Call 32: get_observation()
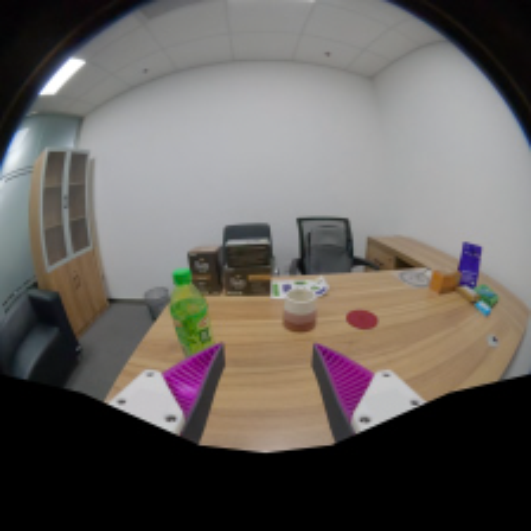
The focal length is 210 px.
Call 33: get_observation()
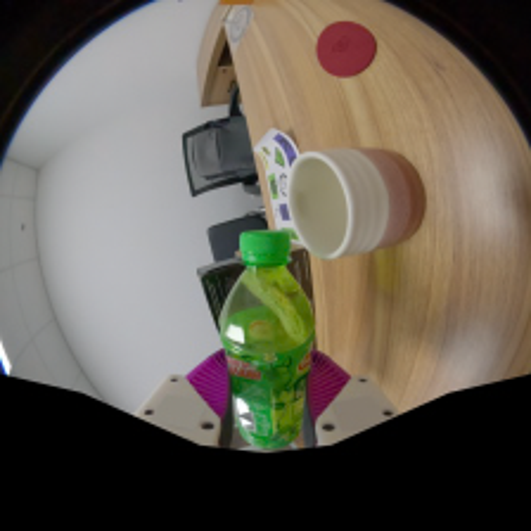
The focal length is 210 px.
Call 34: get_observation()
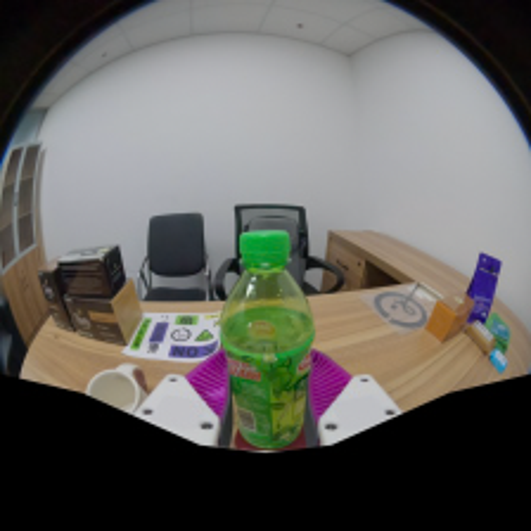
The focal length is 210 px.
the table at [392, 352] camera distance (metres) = 0.302
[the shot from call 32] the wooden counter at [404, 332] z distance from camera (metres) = 0.407
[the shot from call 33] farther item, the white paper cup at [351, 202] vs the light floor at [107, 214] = light floor
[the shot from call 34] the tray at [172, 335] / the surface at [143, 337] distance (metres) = 0.059
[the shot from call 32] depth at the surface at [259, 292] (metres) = 0.654
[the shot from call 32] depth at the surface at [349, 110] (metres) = 1.481
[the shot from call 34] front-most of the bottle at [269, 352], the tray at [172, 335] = bottle
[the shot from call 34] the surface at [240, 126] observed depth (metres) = 1.245
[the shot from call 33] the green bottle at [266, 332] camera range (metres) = 0.093
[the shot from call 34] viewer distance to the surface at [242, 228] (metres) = 1.134
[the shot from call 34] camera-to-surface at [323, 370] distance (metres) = 0.104
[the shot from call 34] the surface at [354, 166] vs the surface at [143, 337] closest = surface at [143, 337]
